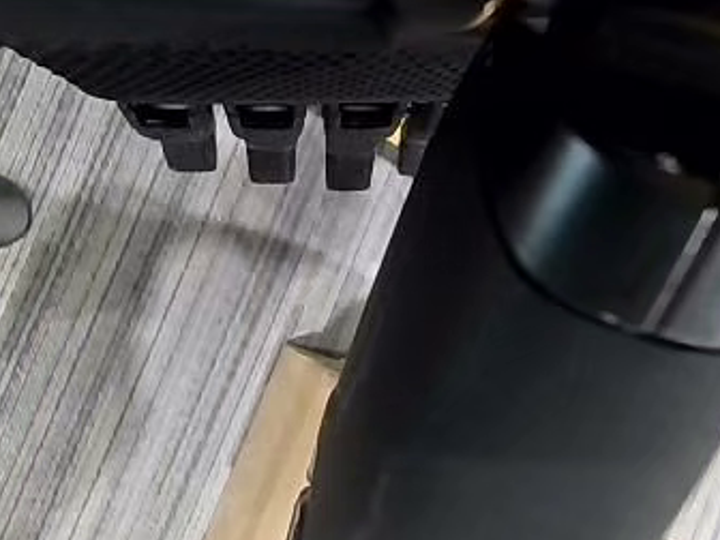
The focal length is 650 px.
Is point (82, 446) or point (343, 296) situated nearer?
point (82, 446)

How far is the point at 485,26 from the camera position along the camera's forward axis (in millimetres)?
68

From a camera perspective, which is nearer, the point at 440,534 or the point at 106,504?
the point at 440,534

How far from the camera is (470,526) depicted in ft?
0.285

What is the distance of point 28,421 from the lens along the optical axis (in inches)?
22.53

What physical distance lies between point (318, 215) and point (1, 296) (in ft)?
1.015

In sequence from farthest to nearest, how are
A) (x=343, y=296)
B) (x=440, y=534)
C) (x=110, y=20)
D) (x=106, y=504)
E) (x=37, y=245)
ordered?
1. (x=343, y=296)
2. (x=106, y=504)
3. (x=37, y=245)
4. (x=440, y=534)
5. (x=110, y=20)

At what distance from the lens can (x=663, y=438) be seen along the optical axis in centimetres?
7.6

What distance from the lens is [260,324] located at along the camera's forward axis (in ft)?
2.226

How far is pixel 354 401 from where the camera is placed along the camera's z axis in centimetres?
9.0

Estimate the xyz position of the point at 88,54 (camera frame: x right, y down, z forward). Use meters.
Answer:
(-0.035, -0.028, 0.080)

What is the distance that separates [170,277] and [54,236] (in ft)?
0.363

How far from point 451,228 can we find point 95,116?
536mm

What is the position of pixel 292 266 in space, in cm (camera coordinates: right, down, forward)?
(-7.1, -0.5, 68.3)

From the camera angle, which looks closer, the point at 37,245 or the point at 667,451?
the point at 667,451

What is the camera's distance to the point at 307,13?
62mm

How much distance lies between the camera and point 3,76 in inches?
19.40

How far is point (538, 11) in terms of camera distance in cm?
6.2

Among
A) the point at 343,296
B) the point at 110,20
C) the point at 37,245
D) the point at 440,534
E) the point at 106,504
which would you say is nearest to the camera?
the point at 110,20

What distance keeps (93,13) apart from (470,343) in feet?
0.171

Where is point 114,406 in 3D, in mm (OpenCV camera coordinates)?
(-231, 127, 612)

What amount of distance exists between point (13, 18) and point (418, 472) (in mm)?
70
